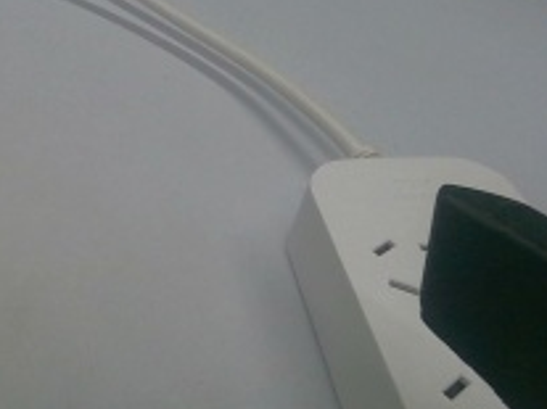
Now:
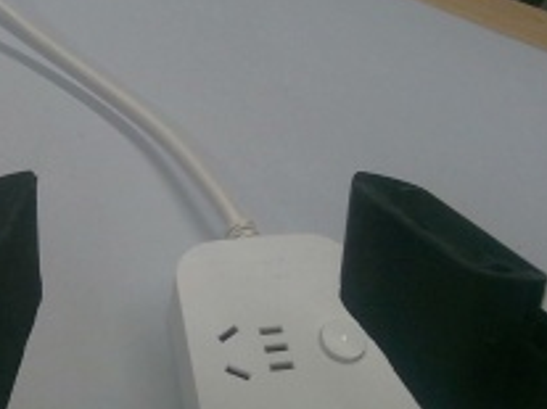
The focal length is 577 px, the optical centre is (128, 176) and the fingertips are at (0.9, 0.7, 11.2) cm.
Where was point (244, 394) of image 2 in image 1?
[417, 310]
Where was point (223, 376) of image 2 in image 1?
[387, 290]
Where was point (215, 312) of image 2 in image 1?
[364, 227]
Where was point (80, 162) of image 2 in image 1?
[167, 102]
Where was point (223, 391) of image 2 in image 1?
[391, 307]
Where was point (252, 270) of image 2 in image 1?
[397, 187]
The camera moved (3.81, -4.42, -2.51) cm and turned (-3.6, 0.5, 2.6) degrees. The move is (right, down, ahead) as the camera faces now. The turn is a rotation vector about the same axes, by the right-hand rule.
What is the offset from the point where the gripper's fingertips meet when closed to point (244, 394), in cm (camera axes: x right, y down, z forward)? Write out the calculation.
Same point in image 1: (417, 310)
Lens distortion: small
Corrected for the turn = (417, 310) rotated by (3.6, -0.5, -2.6) degrees = (412, 259)
Disparity in x = 412 - 244 = 168 px
Pixels from centre = 412 - 128 = 284 px
Depth = (focal length · move right - pixels from centre · move ahead) / disparity = (577 · 3.81 - 284 · (-2.51)) / 168 = (2198.37 - (-712.84)) / 168 = 2911.21 / 168 = 17.3 cm
Right of the camera = (x - centre x) · depth / focal length = (244 - 128) · 17.3 / 577 = 3.5 cm
Down from the camera = (y - centre y) · depth / focal length = (394 - 176) · 17.3 / 577 = 6.5 cm
Offset = (right, down, depth) - fingertips = (3.5, 6.5, 17.3) - (0.9, 0.7, 11.2) = (2.6, 5.8, 6.1) cm
If I closed now, would that point be between the fingertips? no
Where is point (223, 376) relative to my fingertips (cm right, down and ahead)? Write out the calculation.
Same point in image 1: (387, 290)
Lens distortion: small
Corrected for the turn = (387, 290) rotated by (3.6, -0.5, -2.6) degrees = (383, 241)
Disparity in x = 383 - 223 = 160 px
Pixels from centre = 383 - 128 = 255 px
Depth = (focal length · move right - pixels from centre · move ahead) / disparity = (577 · 3.81 - 255 · (-2.51)) / 160 = (2198.37 - (-640.05)) / 160 = 2838.42 / 160 = 17.7 cm
Right of the camera = (x - centre x) · depth / focal length = (223 - 128) · 17.7 / 577 = 2.9 cm
Down from the camera = (y - centre y) · depth / focal length = (376 - 176) · 17.7 / 577 = 6.1 cm
Offset = (right, down, depth) - fingertips = (2.9, 6.1, 17.7) - (0.9, 0.7, 11.2) = (2.0, 5.4, 6.5) cm
If I closed now, would that point be between the fingertips? no
